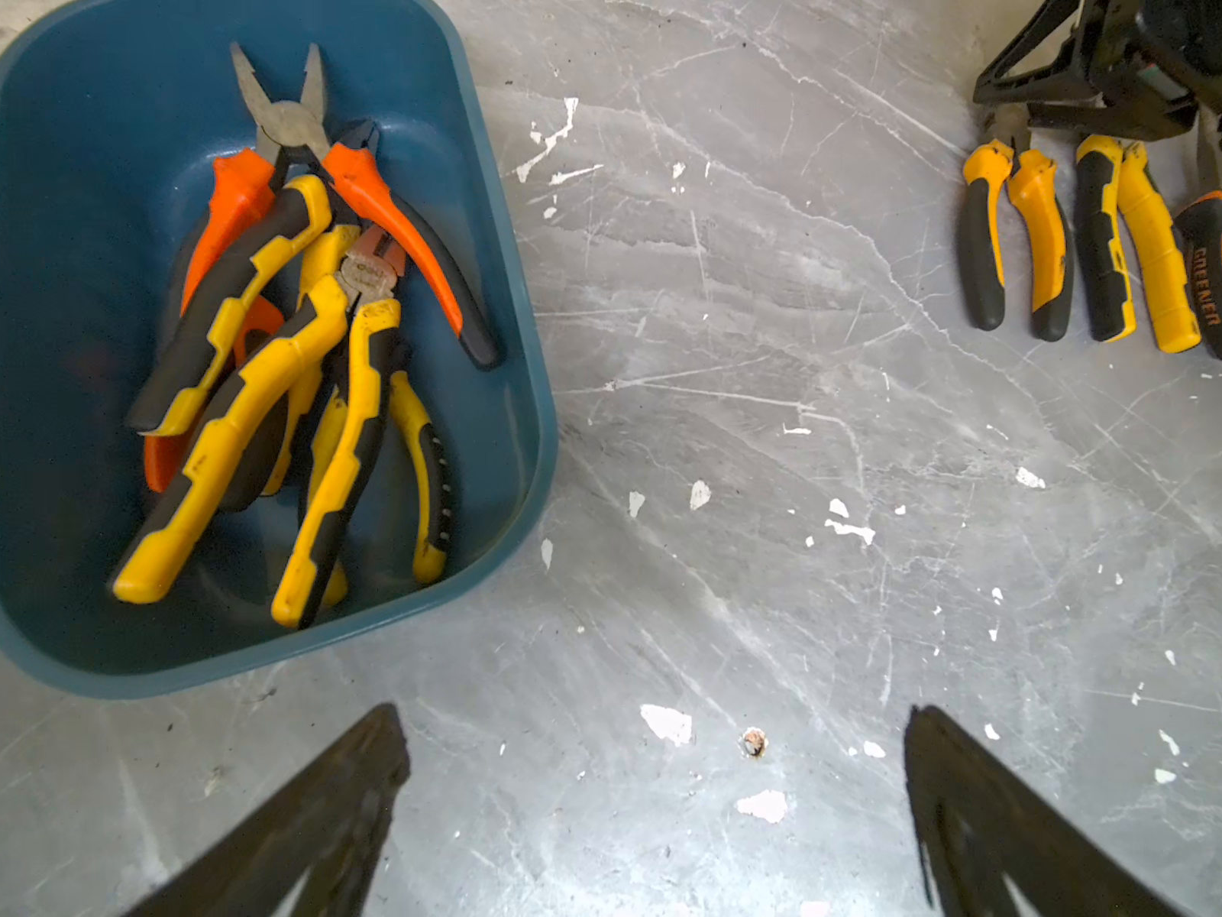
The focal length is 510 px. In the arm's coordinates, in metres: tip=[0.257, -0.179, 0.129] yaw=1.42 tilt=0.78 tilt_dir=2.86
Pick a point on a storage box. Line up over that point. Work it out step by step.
Storage box: at (71, 555)
Going straight down, the gripper lands at: (611, 669)
Error right in the picture ≈ -0.172 m
Error up in the picture ≈ 0.036 m
Picture right, in the arm's axes = (cos(yaw), sin(yaw)) = (cos(1.42), sin(1.42)) = (0.150, 0.989)
Picture up, in the arm's axes = (-sin(yaw), cos(yaw)) = (-0.989, 0.150)
Move = error right × picture right + error up × picture up = -0.172 × (0.150, 0.989) + 0.036 × (-0.989, 0.150) = (-0.061, -0.165) m
New position = tip + move = (0.257, -0.179) + (-0.061, -0.165) = (0.196, -0.344) m
Length of the move = √((-0.061)² + (-0.165)²) = 0.176 m
Lined up before moving (within 0.02 m)? 0.176 ≥ 0.02, so no
